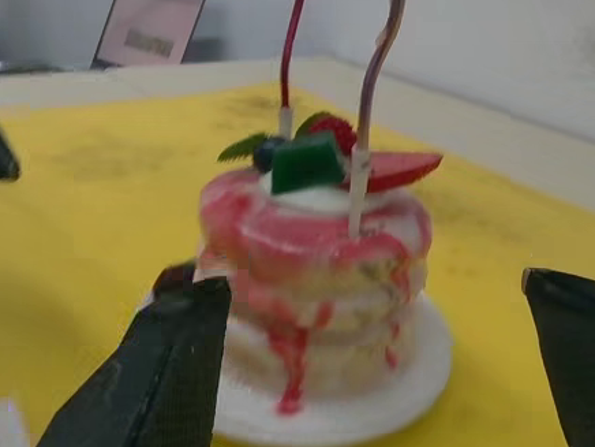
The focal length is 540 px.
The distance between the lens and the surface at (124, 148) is 39.7 cm.
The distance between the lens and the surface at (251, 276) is 16.0 cm.
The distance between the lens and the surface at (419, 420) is 18.4 cm.
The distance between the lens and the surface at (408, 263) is 15.9 cm.
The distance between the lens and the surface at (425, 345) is 18.1 cm.
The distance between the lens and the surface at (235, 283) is 16.5 cm.
